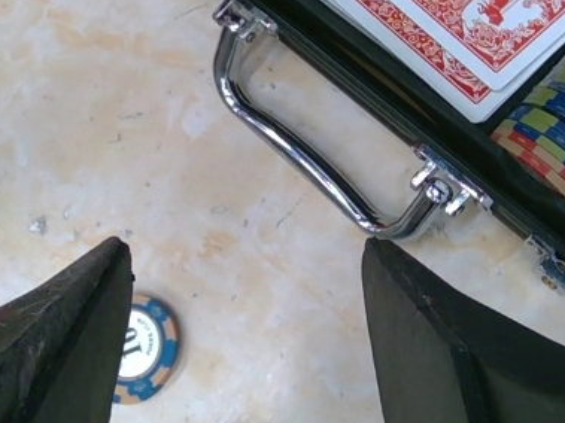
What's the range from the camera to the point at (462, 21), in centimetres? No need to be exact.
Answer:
23
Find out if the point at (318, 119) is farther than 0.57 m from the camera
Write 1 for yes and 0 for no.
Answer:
0
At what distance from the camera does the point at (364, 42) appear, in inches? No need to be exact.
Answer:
9
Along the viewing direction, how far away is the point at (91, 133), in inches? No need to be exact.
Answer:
11
